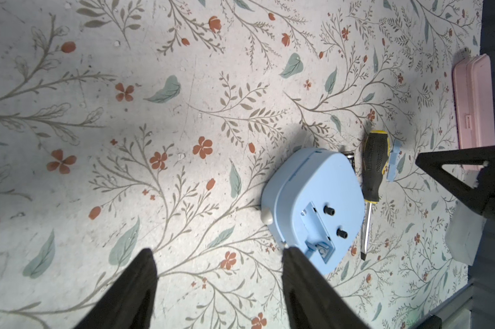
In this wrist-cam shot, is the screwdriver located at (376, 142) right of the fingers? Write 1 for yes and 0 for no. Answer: 1
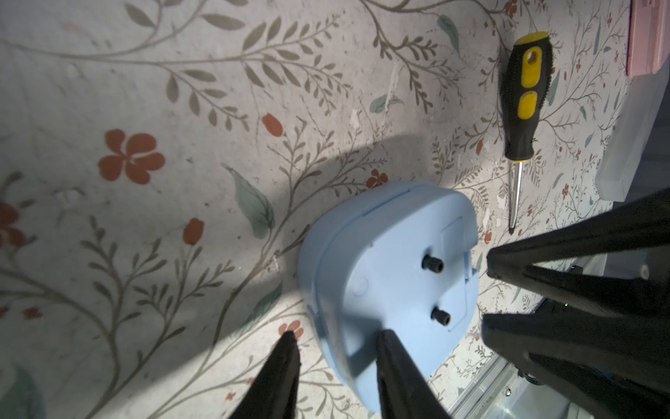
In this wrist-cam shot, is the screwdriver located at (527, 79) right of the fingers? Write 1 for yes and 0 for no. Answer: 1
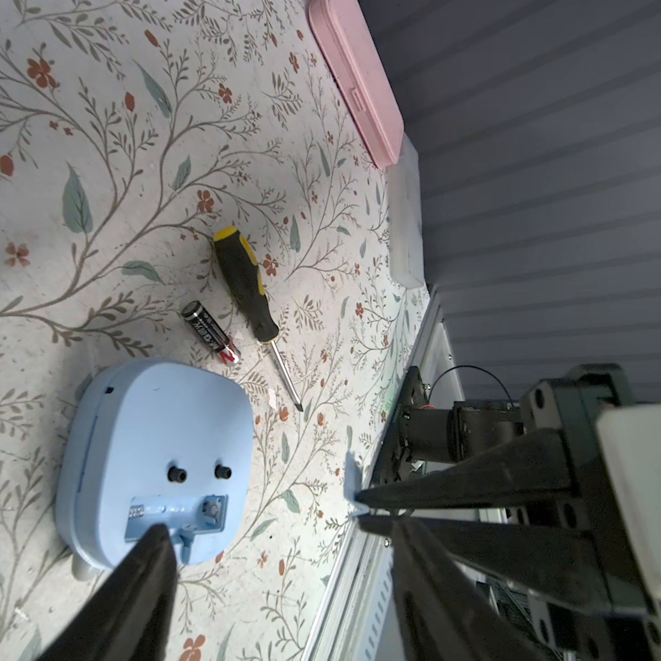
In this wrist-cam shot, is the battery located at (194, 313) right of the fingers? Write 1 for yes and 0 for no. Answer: 0
